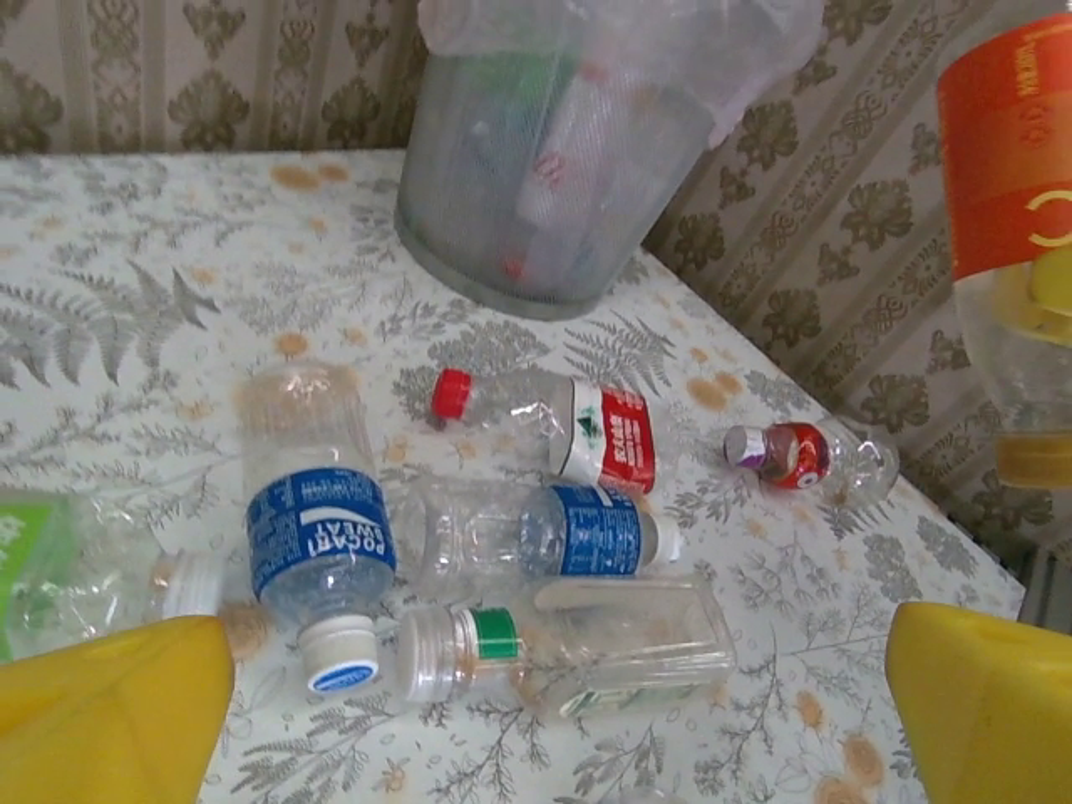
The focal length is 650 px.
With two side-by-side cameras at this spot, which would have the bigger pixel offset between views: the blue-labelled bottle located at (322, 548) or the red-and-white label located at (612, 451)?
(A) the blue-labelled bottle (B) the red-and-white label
A
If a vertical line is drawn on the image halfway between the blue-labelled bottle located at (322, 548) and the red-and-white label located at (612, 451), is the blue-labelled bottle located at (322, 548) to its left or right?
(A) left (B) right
A
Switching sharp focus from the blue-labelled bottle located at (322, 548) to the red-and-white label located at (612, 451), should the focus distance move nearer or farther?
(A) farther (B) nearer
A
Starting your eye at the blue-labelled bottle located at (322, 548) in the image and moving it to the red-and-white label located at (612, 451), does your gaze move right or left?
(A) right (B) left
A
